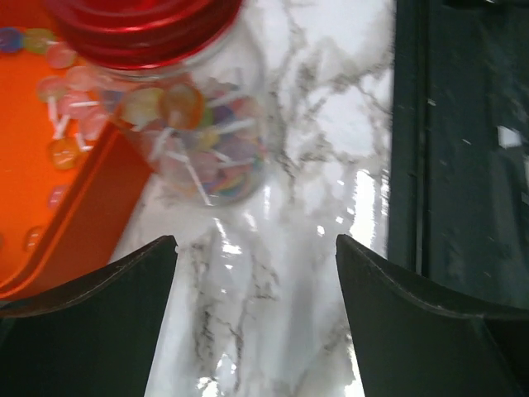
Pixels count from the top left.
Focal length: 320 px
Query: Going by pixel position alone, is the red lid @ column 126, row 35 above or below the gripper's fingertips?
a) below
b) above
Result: b) above
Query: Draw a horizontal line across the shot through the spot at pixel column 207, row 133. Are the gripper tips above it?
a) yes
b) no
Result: b) no
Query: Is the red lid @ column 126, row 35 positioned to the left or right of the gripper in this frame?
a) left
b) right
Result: a) left
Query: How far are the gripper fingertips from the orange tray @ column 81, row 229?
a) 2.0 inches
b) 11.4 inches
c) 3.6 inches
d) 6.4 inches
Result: c) 3.6 inches
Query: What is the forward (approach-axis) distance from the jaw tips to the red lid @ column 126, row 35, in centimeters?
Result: 1.3 centimeters
